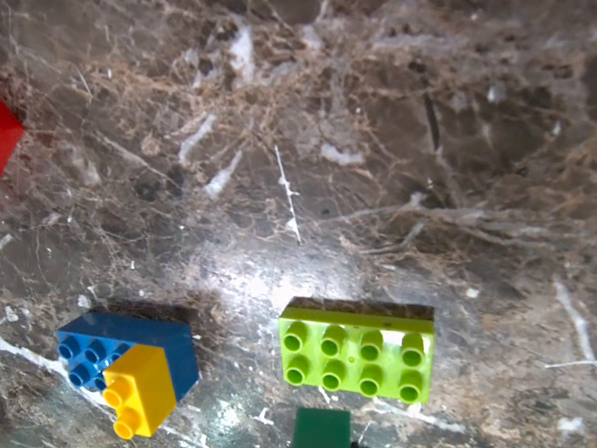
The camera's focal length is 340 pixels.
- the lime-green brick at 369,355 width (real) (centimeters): 3.2
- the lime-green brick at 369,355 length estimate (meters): 0.061
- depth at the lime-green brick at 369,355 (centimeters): 13.5
